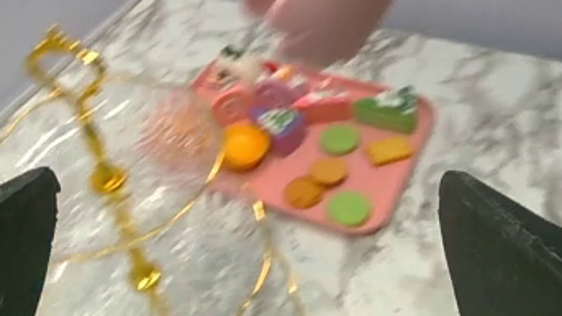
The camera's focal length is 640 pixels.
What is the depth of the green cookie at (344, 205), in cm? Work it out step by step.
True size ≈ 4.4 cm
Edges: (330, 198), (368, 217)
Size in pixels = √((368 − 330)² + (217 − 198)²) = 42 px
Depth = focal length × true size ÷ size in pixels = 640 × 4.4 ÷ 42 = 67.0 cm
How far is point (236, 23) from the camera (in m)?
0.96
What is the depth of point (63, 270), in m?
0.64
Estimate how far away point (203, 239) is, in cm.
65.8
